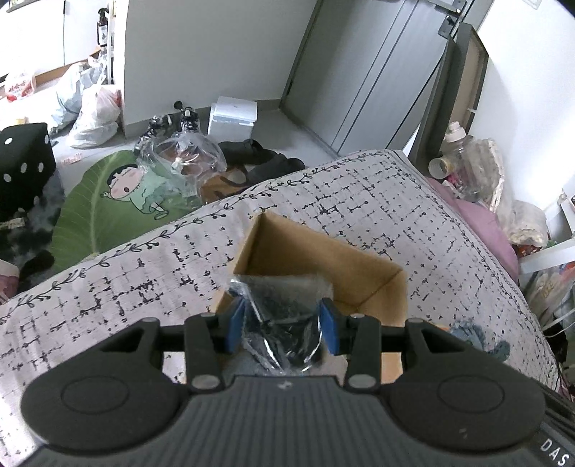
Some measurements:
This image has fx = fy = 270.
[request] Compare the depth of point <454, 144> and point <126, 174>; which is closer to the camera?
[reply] Point <454, 144>
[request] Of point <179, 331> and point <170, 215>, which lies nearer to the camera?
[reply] Point <179, 331>
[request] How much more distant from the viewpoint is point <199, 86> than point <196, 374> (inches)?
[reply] 39.7 inches
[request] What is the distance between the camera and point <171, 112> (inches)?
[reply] 42.6 inches
